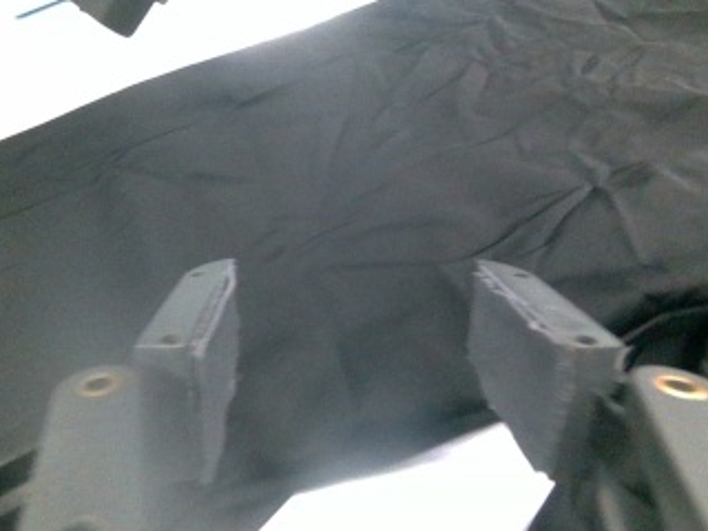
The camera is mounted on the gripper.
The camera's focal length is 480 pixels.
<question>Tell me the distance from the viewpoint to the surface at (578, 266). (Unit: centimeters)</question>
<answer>The camera is 16.3 cm from the surface at (578, 266).</answer>
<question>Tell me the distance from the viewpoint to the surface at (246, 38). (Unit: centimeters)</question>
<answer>The camera is 24.0 cm from the surface at (246, 38).</answer>
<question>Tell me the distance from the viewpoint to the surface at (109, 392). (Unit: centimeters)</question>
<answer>The camera is 6.3 cm from the surface at (109, 392).</answer>
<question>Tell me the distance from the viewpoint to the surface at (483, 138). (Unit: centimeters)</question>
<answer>The camera is 19.9 cm from the surface at (483, 138).</answer>
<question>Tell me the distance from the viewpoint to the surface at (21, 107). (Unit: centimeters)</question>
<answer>The camera is 20.9 cm from the surface at (21, 107).</answer>
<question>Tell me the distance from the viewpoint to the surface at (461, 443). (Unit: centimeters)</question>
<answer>The camera is 13.1 cm from the surface at (461, 443).</answer>
